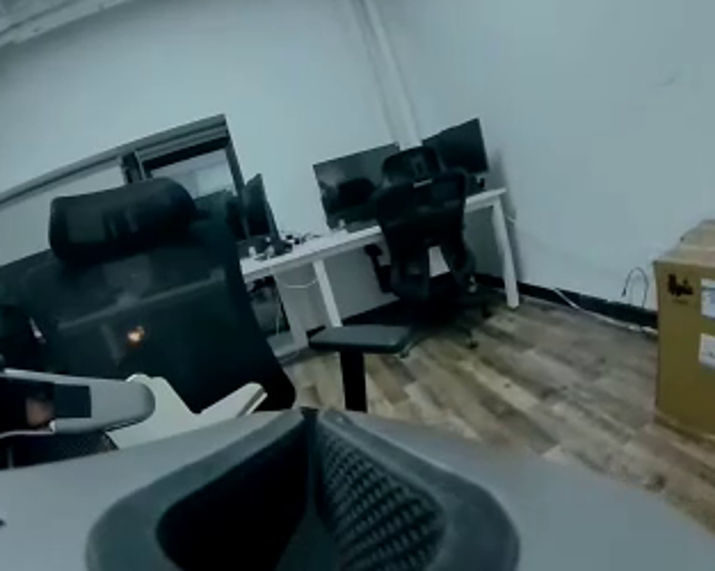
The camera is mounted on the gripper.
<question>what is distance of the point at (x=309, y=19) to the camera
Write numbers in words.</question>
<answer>two hundred ten centimetres</answer>
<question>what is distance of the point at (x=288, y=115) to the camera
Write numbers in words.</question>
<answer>two hundred twenty centimetres</answer>
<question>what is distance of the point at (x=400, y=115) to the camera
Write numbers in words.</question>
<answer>two hundred thirty-nine centimetres</answer>
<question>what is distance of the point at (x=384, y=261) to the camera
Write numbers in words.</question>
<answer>two hundred fourteen centimetres</answer>
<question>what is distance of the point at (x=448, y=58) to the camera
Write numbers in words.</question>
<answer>one hundred ninety-five centimetres</answer>
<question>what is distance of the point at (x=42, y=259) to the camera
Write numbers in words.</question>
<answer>one hundred sixty-one centimetres</answer>
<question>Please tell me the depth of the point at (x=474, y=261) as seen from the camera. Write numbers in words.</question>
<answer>one hundred eighty-seven centimetres</answer>
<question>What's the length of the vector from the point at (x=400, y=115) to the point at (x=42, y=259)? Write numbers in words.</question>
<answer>two hundred sixty-five centimetres</answer>
